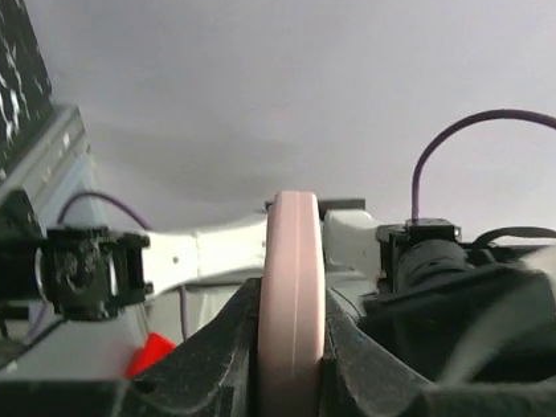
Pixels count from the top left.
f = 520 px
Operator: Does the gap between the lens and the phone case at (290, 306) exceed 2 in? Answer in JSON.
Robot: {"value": true}
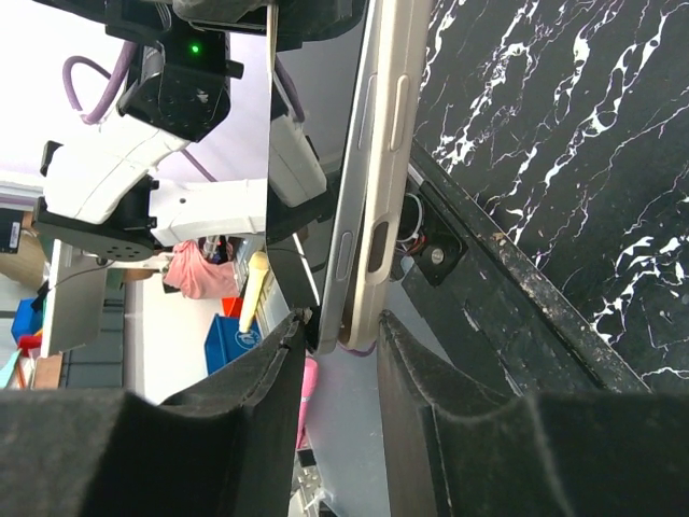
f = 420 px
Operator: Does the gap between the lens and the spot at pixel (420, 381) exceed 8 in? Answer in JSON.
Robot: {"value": false}
